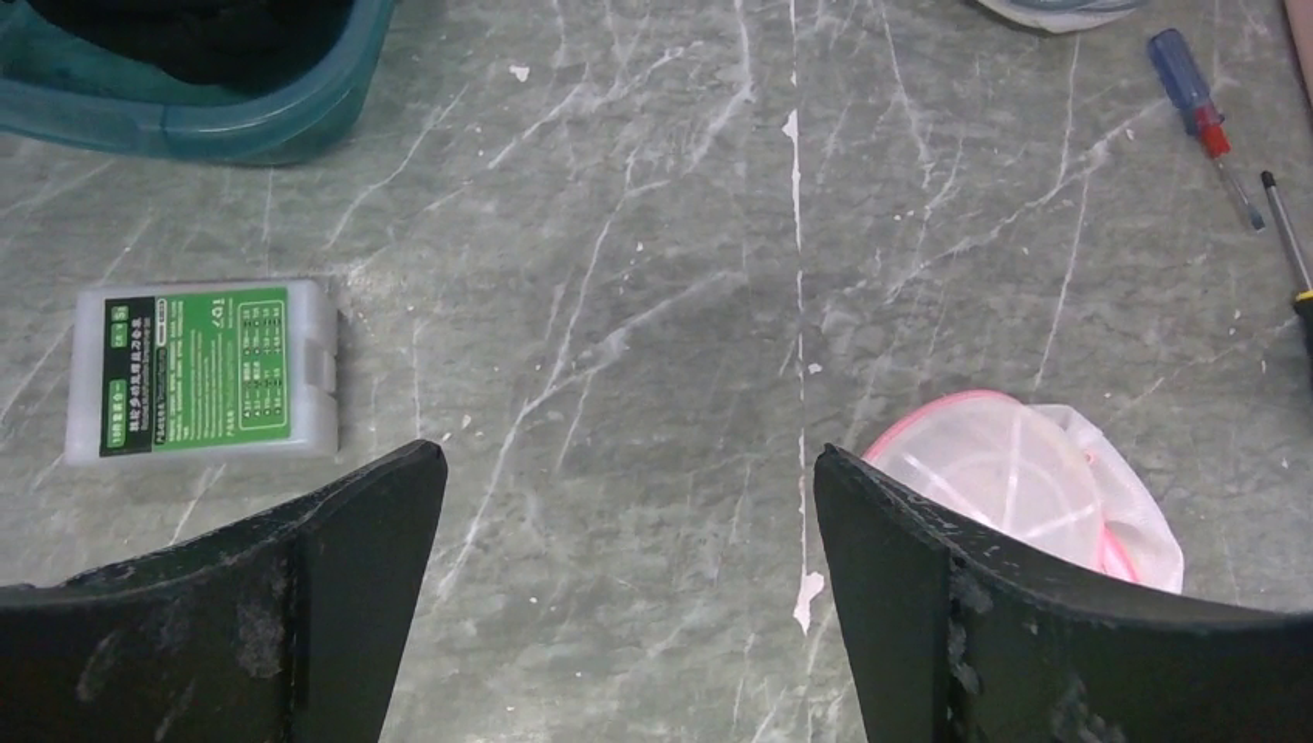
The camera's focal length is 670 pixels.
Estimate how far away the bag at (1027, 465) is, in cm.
36.9
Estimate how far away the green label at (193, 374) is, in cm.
32.4
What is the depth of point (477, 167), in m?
0.399
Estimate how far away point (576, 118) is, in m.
0.417
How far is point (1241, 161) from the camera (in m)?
0.496
